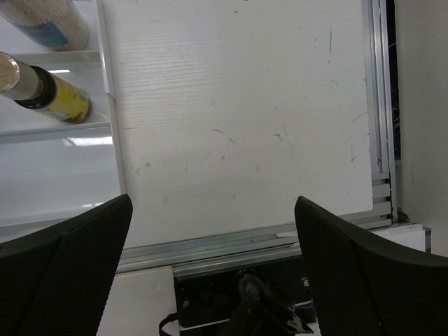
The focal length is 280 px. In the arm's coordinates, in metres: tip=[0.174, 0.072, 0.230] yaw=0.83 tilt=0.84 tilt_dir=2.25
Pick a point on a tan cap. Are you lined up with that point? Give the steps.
Tan cap: pixel (19, 80)
Going straight down, the gripper lands at: (192, 175)
Gap right in the image: about -0.127 m
Gap up in the image: about 0.076 m
Image right, in the arm's axes = (cos(yaw), sin(yaw)) = (cos(0.83), sin(0.83)) = (0.675, 0.738)
Image up, in the arm's axes = (-sin(yaw), cos(yaw)) = (-0.738, 0.675)
Move = gap right * image right + gap up * image up = -0.127 * (0.675, 0.738) + 0.076 * (-0.738, 0.675) = (-0.142, -0.042) m
New position = tip + move = (0.174, 0.072) + (-0.142, -0.042) = (0.032, 0.030) m
Length of the move = sqrt((-0.142)^2 + (-0.042)^2) = 0.148 m
Lined up (within 0.02 m)? 0.148 >= 0.02, so no
